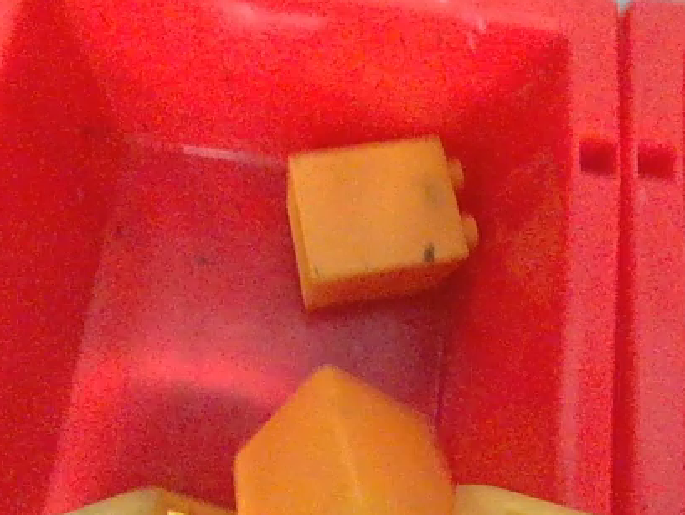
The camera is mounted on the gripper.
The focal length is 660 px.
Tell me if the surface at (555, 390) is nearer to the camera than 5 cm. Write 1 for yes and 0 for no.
0

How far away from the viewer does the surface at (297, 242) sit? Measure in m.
0.162 m

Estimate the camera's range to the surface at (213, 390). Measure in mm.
173 mm

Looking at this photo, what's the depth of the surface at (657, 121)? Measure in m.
0.120 m

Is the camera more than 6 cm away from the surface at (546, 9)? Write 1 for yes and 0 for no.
1

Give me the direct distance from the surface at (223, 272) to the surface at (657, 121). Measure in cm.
11.2 cm

